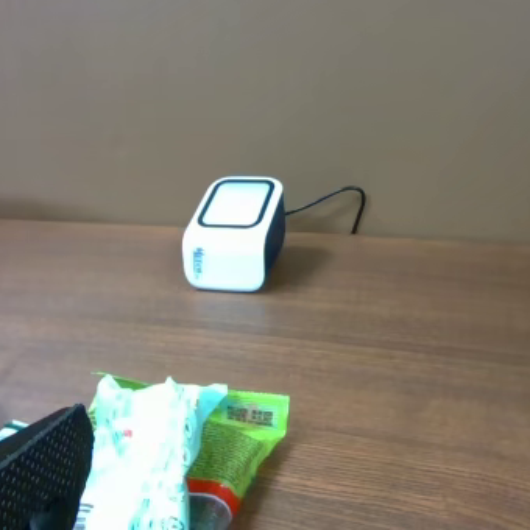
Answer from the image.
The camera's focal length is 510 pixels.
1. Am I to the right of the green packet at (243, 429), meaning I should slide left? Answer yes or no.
Yes
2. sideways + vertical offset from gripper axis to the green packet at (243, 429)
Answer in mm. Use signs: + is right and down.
[-59, 166]
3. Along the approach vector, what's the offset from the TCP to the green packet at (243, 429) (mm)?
171
